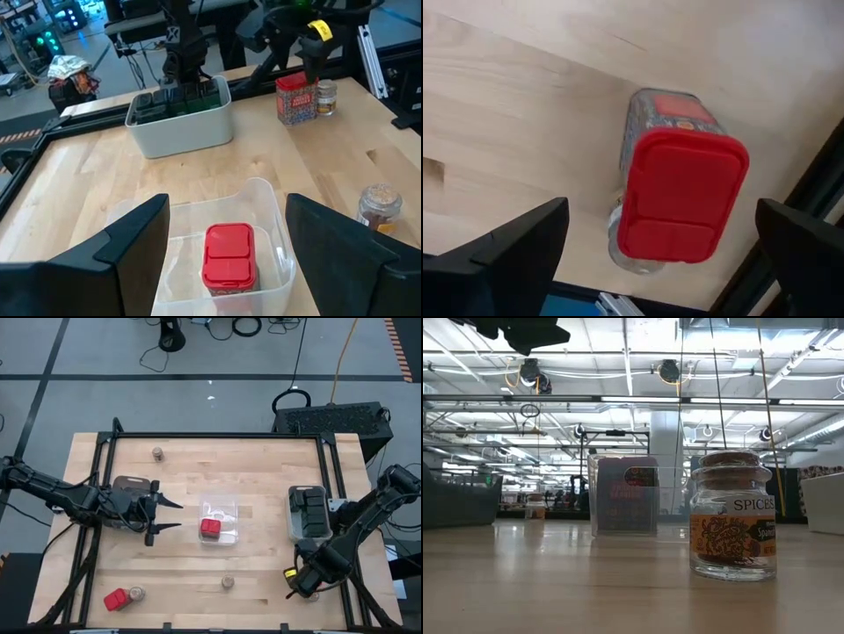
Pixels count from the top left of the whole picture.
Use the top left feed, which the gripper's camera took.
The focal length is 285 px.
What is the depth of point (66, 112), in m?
0.784
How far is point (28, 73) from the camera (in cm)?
392.8
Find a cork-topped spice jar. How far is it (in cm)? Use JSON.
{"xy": [378, 206], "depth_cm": 30.8}
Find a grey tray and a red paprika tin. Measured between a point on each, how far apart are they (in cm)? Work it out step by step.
Grey tray: at (182, 127), depth ≈ 50.2 cm
Red paprika tin: at (230, 257), depth ≈ 25.9 cm
Difference in the image plane ≈ 15.7 cm
Depth difference = 50.2 − 25.9 = 24.3 cm
Distance = √(difference in the image plane² + depth difference²) = √(15.7² + 24.3²) = 28.9 cm
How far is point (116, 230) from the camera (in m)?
0.075
